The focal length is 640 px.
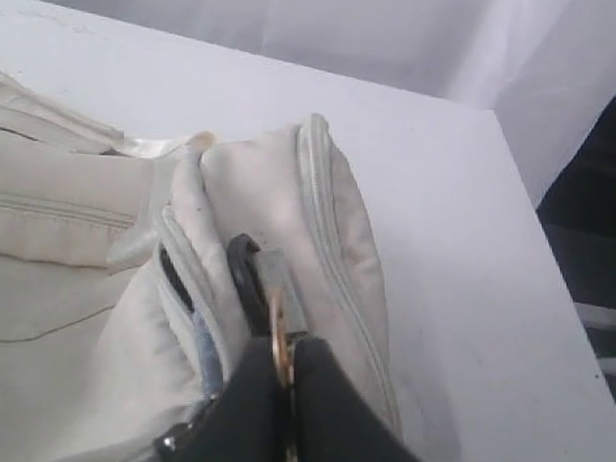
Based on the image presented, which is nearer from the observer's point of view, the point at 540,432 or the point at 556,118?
the point at 540,432

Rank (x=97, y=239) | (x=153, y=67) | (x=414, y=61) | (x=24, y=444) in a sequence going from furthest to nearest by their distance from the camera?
(x=414, y=61) > (x=153, y=67) > (x=97, y=239) > (x=24, y=444)

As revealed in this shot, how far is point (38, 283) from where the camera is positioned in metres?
0.375

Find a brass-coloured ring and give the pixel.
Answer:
[277,325]

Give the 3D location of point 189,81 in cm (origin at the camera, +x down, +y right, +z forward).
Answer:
(-14.5, -11.4, 61.6)

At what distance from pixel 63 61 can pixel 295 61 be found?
0.282 m

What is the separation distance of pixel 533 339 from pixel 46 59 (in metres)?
0.477

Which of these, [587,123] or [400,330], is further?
[587,123]

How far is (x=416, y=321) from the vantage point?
477 mm

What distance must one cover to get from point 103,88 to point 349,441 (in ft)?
1.779

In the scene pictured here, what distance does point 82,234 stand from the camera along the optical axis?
0.391 meters

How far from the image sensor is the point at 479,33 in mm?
751

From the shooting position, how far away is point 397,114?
2.252 ft

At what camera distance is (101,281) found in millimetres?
388

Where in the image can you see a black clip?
(240, 269)

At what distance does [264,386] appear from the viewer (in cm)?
9.7

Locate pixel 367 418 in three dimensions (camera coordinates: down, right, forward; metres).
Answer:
(0.025, 0.008, 0.088)

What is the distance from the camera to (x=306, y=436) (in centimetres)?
8.8

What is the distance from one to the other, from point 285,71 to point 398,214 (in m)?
0.223
